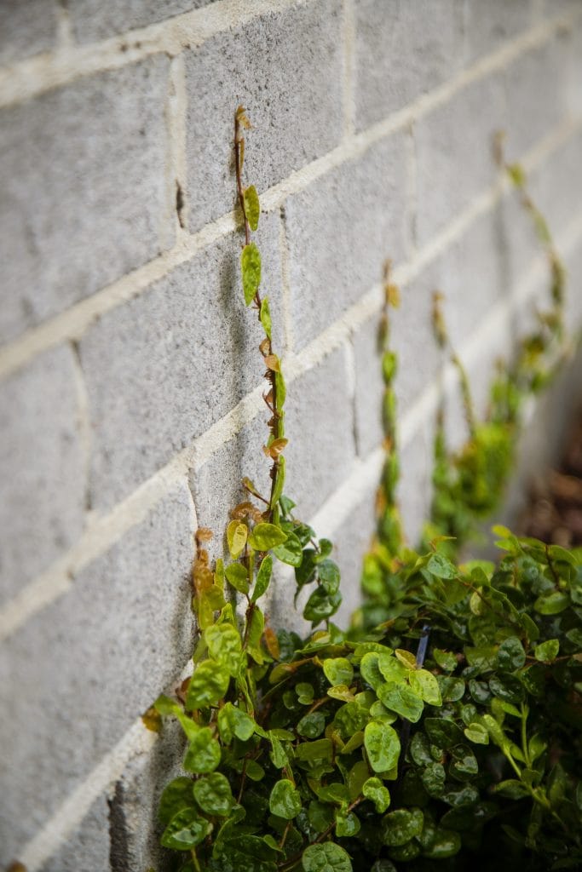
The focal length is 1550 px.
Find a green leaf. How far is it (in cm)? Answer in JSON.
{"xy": [250, 271], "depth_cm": 70.8}
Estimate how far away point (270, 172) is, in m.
0.745
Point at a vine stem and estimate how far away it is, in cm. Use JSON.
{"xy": [259, 301], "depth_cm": 72.4}
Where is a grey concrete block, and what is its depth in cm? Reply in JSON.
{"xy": [175, 361], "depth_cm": 67.2}
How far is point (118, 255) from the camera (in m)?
0.626
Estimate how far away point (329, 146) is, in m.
0.808
